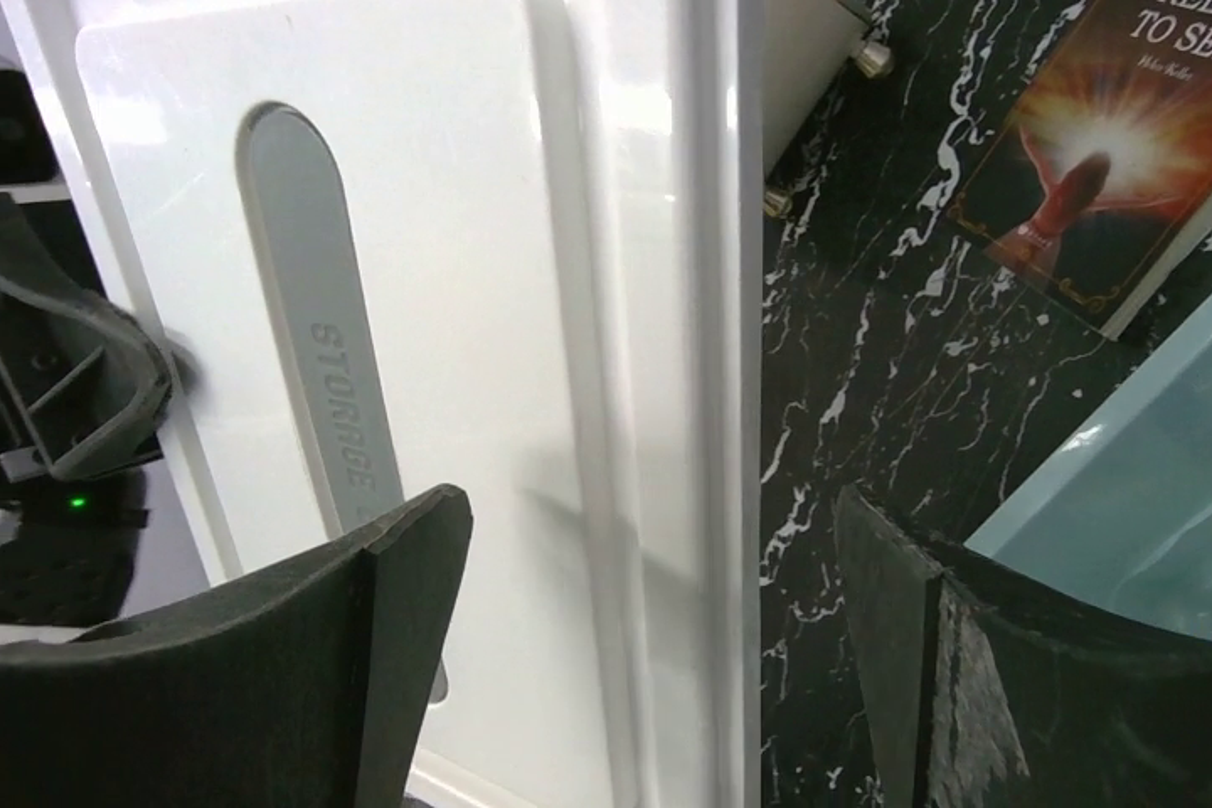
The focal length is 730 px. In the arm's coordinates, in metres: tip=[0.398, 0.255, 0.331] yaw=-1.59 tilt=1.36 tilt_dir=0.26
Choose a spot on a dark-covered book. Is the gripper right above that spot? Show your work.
Dark-covered book: at (1150, 135)
Going straight down, the gripper lands at: (648, 497)
Gap right in the image ≈ 0.034 m
Gap up in the image ≈ 0.224 m
Image right, in the arm's axes = (cos(yaw), sin(yaw)) = (cos(-1.59), sin(-1.59)) = (-0.019, -1.000)
Image up, in the arm's axes = (-sin(yaw), cos(yaw)) = (1.000, -0.019)
Move = gap right × image right + gap up × image up = 0.034 × (-0.019, -1.000) + 0.224 × (1.000, -0.019) = (0.223, -0.038) m
Target = tip + move = (0.398, 0.255) + (0.223, -0.038) = (0.621, 0.217) m
Length of the move = √(0.223² + (-0.038)²) = 0.226 m
Lined up (within 0.02 m)? 0.226 ≥ 0.02, so no
